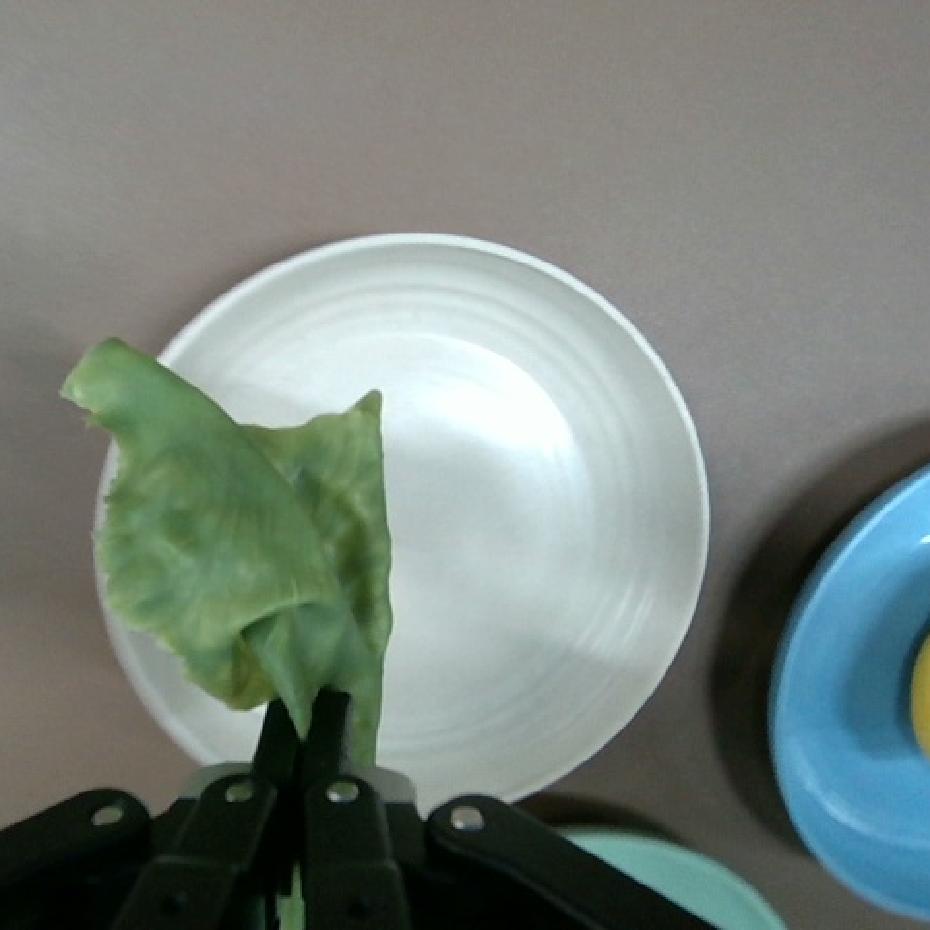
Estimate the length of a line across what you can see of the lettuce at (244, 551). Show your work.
Real size ≈ 5.7 cm
Edge pixels: (96, 533), (389, 570)
Size in the image = sqrt((389 - 96)^2 + (570 - 533)^2) = 295 px
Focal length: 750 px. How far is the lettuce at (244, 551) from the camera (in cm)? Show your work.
Depth = focal length * real size / size in the image = 750 * 5.7 / 295 = 14.5 cm
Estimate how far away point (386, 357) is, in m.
0.24
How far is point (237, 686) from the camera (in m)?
0.15
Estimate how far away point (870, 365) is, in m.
0.27
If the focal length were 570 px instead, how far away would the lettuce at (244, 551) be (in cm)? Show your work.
Depth = focal length * real size / size in the image = 570 * 5.7 / 295 = 11.0 cm
